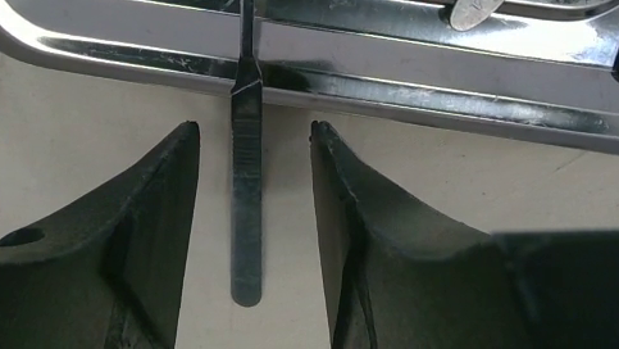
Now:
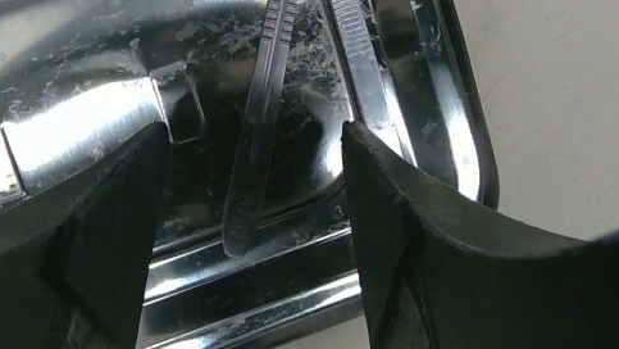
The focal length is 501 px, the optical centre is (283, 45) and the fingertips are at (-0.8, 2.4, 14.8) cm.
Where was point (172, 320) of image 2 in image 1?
[365, 60]
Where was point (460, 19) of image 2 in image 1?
out of view
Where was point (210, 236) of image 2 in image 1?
out of view
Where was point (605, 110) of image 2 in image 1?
out of view
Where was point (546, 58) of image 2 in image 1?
out of view
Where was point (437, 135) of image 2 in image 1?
out of view
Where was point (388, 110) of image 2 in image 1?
out of view
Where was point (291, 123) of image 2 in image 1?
out of view
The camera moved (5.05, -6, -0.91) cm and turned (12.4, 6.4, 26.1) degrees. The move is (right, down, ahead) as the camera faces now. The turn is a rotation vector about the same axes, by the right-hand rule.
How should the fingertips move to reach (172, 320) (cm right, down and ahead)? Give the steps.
Same point in image 1: (365, 60)
Lens distortion: small
Corrected for the turn = (365, 60) rotated by (-12.4, -6.4, -26.1) degrees = (334, 140)
Disparity in y = 140 − 320 = -180 px
Pixels from centre = 140 − 45 = 95 px
Depth = (focal length × move down − pixels from centre × move ahead) / disparity = (501 × (-6) − 95 × (-0.91)) / (-180) = (-3006 − (-86.45)) / (-180) = -2919.55 / (-180) = 16.2 cm
Right of the camera = (x − centre x) × depth / focal length = (172 − 283) × 16.2 / 501 = -3.6 cm
Down from the camera = (y − centre y) × depth / focal length = (320 − 45) × 16.2 / 501 = 8.9 cm
From the fingertips = (right, down, depth) − fingertips = (-3.6, 8.9, 16.2) − (-0.8, 2.4, 14.8) = (-2.8, 6.5, 1.4) cm
Would closing now pinch that exact spot? no
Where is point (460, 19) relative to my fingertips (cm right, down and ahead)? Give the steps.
Same point in image 1: out of view, so can't triangulate
Depth by eye ≈ 17.0 cm
Right of the camera = (x − centre x) × depth / focal length = (460 − 283) × 17.0 / 501 = 6.0 cm
Down from the camera = (y − centre y) × depth / focal length = (19 − 45) × 17.0 / 501 = -0.9 cm
From the fingertips = (right, down, depth) − fingertips = (6.0, -0.9, 17.0) − (-0.8, 2.4, 14.8) = (6.8, -3.3, 2.2) cm
Would closing now pinch that exact spot? no
